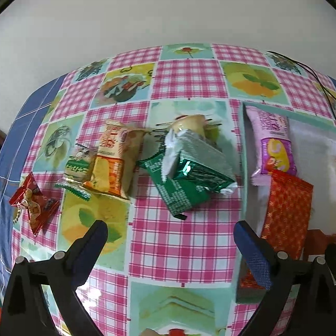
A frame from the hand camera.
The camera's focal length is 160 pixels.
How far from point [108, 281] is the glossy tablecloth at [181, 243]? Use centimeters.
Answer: 10.0 cm
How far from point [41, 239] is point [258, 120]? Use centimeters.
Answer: 34.9 cm
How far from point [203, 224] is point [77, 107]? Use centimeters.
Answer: 30.6 cm
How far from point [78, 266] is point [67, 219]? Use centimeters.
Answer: 15.6 cm
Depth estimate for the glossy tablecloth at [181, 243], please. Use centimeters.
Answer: 15.1 cm
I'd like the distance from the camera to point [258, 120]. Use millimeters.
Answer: 157 mm
